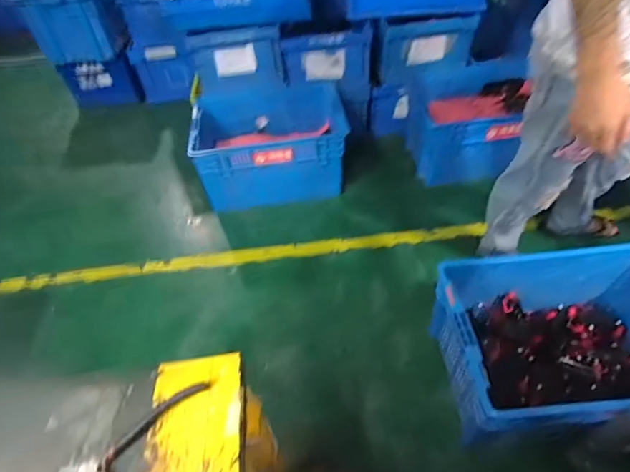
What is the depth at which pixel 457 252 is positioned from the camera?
55.56 inches

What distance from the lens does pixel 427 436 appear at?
3.416 feet

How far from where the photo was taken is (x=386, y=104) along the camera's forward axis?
5.763 feet

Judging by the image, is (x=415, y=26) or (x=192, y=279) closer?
(x=192, y=279)

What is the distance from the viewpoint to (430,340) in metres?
1.25

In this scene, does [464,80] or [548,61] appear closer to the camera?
[548,61]

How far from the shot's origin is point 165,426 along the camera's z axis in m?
0.40

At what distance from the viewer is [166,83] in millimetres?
2203

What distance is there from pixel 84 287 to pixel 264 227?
69.0 centimetres

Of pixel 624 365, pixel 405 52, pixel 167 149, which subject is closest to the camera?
pixel 624 365

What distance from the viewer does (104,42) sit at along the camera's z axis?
205.0 centimetres

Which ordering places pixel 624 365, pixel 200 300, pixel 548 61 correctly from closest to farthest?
pixel 548 61, pixel 624 365, pixel 200 300

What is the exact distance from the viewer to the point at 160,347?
46.76 inches

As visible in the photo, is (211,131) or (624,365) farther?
(211,131)

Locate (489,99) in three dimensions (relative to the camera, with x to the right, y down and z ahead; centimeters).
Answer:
(72.0, -56.2, 166.2)

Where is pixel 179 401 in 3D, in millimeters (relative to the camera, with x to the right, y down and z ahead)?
(-140, 171, 409)

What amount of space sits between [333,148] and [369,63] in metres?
0.45

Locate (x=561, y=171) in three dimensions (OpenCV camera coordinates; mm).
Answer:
(566, -148, 920)

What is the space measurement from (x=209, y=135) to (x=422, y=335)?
3.700 ft

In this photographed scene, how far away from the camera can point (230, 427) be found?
0.39m

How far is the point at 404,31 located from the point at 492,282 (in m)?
1.07

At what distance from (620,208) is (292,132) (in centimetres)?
135.8

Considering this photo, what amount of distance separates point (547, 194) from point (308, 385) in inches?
31.63
